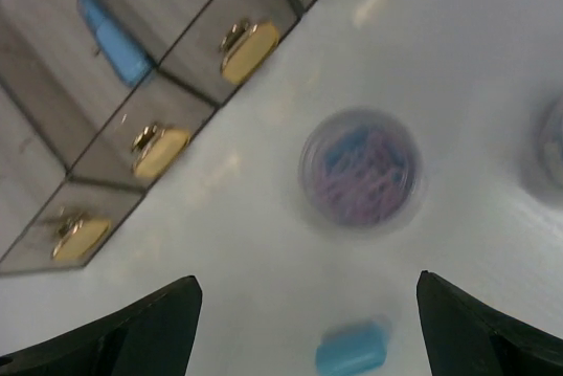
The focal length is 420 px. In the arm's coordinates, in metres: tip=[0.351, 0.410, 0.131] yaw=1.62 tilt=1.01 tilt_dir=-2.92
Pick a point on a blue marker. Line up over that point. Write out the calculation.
Blue marker: pixel (130, 62)
Spot straight below the gripper: (359, 280)
Offset right in the image ≈ -0.149 m
Offset up in the image ≈ 0.149 m
Image right, in the arm's axes = (cos(yaw), sin(yaw)) = (cos(1.62), sin(1.62)) = (-0.049, 0.999)
Image up, in the arm's axes = (-sin(yaw), cos(yaw)) = (-0.999, -0.049)
Move = offset right × image right + offset up × image up = -0.149 × (-0.049, 0.999) + 0.149 × (-0.999, -0.049) = (-0.142, -0.156) m
Goal = tip + move = (0.351, 0.410) + (-0.142, -0.156) = (0.209, 0.254) m
Distance to move = √((-0.142)² + (-0.156)²) = 0.211 m
Already lined up (within 0.02 m)? 0.211 ≥ 0.02, so no
